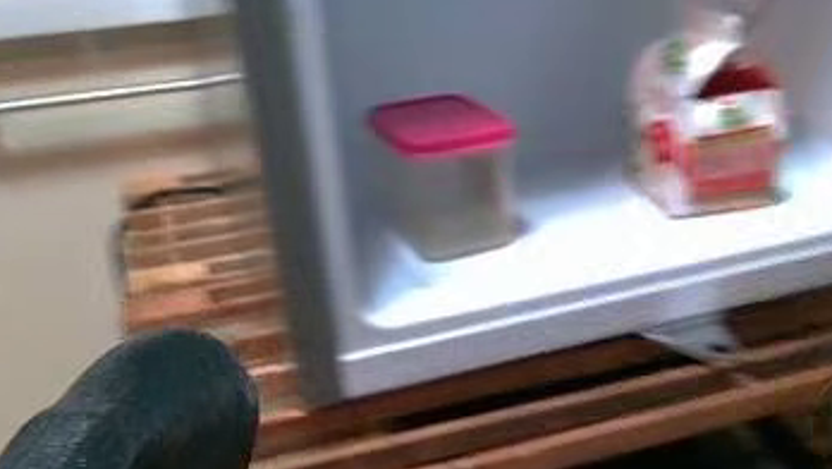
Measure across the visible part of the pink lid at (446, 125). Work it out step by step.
Actual span ≈ 7.1 cm
Edges: (374, 131), (510, 121)
Span in pixels = sqrt((510 - 374)^2 + (131 - 121)^2) = 136 px
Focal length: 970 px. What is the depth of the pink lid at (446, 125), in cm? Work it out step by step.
Distance from the camera = focal length * actual span / span in pixels = 970 * 7.1 / 136 = 50.6 cm
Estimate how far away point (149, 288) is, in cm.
58.7
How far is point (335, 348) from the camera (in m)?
0.438
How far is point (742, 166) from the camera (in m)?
0.518
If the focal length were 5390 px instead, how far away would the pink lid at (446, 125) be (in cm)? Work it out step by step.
Distance from the camera = focal length * actual span / span in pixels = 5390 * 7.1 / 136 = 281.4 cm
